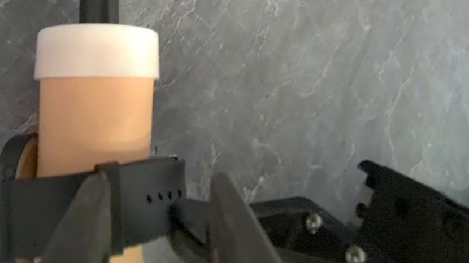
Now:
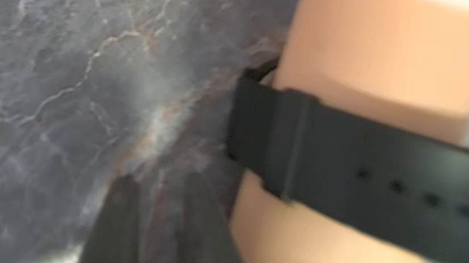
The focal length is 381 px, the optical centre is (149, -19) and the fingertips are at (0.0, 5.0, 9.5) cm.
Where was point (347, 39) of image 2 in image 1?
[73, 113]
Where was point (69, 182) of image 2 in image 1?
out of view
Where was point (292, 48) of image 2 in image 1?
[43, 128]
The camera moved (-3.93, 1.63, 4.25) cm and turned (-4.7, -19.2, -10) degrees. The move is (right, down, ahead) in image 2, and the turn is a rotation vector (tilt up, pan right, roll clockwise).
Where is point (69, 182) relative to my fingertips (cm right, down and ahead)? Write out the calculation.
In image 1: out of view, so can't triangulate
Estimated depth ≈ 10.9 cm
Right of the camera ≈ -2.3 cm
Down from the camera ≈ 5.4 cm
Offset = (right, down, depth) - fingertips = (-2.3, 5.4, 10.9) - (0.0, 5.0, 9.5) = (-2.3, 0.4, 1.4) cm
If I closed now, would that point be between the fingertips? maybe
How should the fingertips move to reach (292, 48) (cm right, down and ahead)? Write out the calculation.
In image 1: (43, 128)
Lens distortion: small
With the camera's turn undone = (43, 128) rotated by (4.7, 19.2, 10) degrees = (154, 79)
Shift in x = 154 - 292 = -138 px
Pixels from centre = 154 - 149 = 5 px
Depth = (focal length * move right - pixels from centre * move ahead) / shift = (381 * (-3.93) - 5 * 4.25) / (-138) = (-1497.33 - 21.25) / (-138) = -1518.58 / (-138) = 11.0 cm
Right of the camera = (x - centre x) * depth / focal length = (292 - 149) * 11.0 / 381 = 4.1 cm
Down from the camera = (y - centre y) * depth / focal length = (48 - (-19)) * 11.0 / 381 = 1.9 cm
Offset = (right, down, depth) - fingertips = (4.1, 1.9, 11.0) - (0.0, 5.0, 9.5) = (4.1, -3.1, 1.5) cm
If I closed now, would that point be between the fingertips? no
